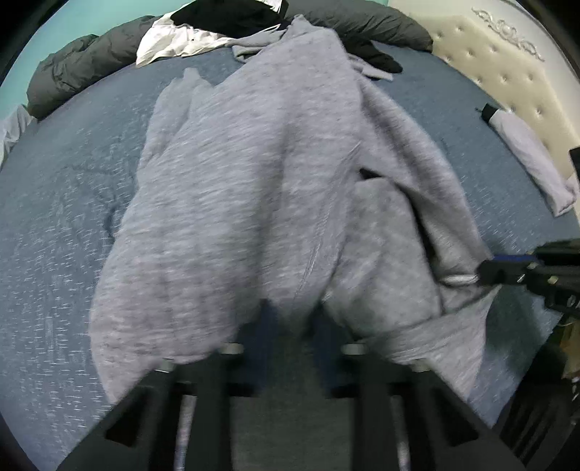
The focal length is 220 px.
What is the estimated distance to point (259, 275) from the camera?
12.2 centimetres

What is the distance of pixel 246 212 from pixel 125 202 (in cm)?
18.0

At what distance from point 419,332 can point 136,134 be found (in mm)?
400

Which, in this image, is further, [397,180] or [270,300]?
[397,180]

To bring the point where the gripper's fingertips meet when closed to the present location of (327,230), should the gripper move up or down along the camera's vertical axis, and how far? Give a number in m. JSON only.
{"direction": "up", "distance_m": 0.045}

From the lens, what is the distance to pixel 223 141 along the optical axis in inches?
4.43

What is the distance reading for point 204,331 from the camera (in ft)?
0.325

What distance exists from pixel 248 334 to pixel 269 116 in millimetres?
120

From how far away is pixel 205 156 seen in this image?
111mm

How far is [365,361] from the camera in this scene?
0.070m

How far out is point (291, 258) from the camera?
129 millimetres

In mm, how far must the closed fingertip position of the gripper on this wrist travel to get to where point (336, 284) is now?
34

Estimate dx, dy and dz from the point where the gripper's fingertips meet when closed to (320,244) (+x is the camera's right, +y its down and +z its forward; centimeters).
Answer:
(1.8, -3.7, 0.3)

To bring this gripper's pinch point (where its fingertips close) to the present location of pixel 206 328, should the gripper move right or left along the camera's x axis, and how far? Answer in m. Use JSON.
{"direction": "left", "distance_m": 0.042}

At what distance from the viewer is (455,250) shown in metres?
0.147

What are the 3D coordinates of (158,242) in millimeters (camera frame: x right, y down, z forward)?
(-67, -3, 97)

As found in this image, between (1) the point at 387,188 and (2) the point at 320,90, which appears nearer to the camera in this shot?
(2) the point at 320,90

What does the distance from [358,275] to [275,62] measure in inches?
6.68

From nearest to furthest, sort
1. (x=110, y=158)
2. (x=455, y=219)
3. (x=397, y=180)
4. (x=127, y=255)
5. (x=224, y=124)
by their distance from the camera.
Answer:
(x=127, y=255) → (x=224, y=124) → (x=455, y=219) → (x=397, y=180) → (x=110, y=158)

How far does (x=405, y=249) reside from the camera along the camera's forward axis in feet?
0.524

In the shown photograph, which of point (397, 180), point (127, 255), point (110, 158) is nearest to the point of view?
point (127, 255)

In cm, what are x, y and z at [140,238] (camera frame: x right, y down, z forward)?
(-7.7, -0.5, 9.6)

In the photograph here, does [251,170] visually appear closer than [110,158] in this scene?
Yes

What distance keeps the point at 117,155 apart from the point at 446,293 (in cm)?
40.8

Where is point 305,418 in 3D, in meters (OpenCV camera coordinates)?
(0.009, 0.108, 0.111)

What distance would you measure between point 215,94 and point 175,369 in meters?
0.161

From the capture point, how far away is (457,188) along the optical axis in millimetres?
135
